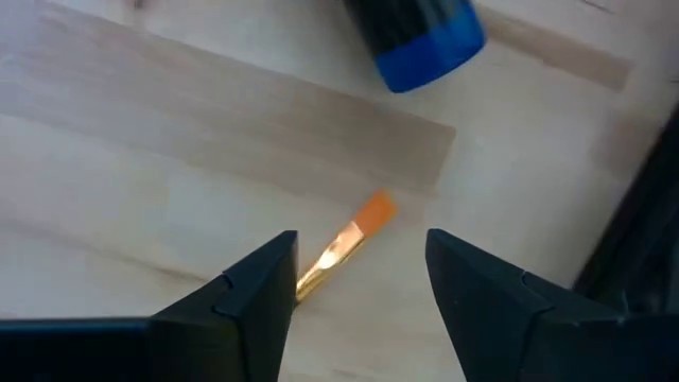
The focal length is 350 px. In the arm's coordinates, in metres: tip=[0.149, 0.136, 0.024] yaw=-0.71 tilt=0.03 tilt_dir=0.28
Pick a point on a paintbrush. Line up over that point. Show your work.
Paintbrush: pixel (342, 246)
Spot straight below the gripper: (361, 203)
Gap right in the image ≈ -0.007 m
Gap up in the image ≈ -0.021 m
Image right, in the arm's axes = (cos(yaw), sin(yaw)) = (cos(-0.71), sin(-0.71)) = (0.758, -0.652)
Image up, in the arm's axes = (-sin(yaw), cos(yaw)) = (0.652, 0.758)
Move = gap right * image right + gap up * image up = -0.007 * (0.758, -0.652) + (-0.021) * (0.652, 0.758) = (-0.019, -0.011) m
New position = tip + move = (0.149, 0.136) + (-0.019, -0.011) = (0.130, 0.125) m
Length of the move = sqrt((-0.019)^2 + (-0.011)^2) = 0.022 m
Lined up already (within 0.02 m)? 0.022 >= 0.02, so no
